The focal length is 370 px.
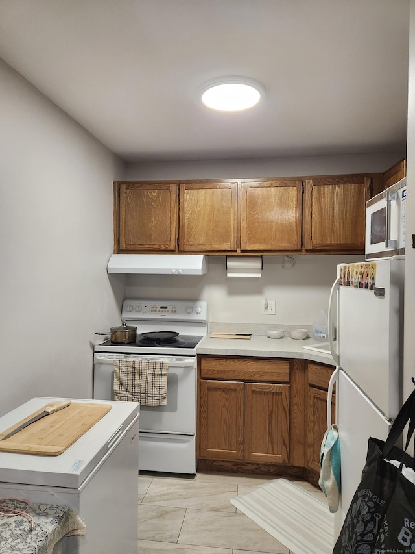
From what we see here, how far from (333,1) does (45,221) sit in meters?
1.73

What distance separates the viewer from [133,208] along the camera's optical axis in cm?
316

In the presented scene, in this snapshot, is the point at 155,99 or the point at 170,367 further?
the point at 170,367

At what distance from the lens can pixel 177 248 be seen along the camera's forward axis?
3121 millimetres

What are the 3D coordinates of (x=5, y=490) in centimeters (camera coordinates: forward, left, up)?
(127, 69, -73)

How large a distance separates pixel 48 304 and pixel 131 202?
4.31ft

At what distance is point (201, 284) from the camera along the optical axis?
11.3 ft

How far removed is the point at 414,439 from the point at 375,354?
0.31 meters

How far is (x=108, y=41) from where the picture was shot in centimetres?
161

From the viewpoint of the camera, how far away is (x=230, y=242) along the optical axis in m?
3.06

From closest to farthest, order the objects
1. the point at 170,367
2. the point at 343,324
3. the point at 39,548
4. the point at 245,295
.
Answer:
the point at 39,548 → the point at 343,324 → the point at 170,367 → the point at 245,295

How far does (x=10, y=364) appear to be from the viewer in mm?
1833

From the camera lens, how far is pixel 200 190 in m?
3.07

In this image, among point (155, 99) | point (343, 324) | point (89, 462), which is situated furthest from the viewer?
point (155, 99)

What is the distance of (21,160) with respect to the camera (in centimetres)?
189

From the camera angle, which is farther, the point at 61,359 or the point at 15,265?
the point at 61,359

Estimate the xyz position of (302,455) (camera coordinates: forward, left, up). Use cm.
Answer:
(272, -70, -131)

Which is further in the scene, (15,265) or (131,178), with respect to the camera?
(131,178)

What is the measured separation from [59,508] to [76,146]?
82.7 inches

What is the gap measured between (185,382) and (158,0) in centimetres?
227

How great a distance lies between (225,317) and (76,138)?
191 cm

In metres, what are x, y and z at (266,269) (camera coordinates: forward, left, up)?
(3.34, -0.53, 0.06)

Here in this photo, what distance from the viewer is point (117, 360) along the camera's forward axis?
2.76 meters
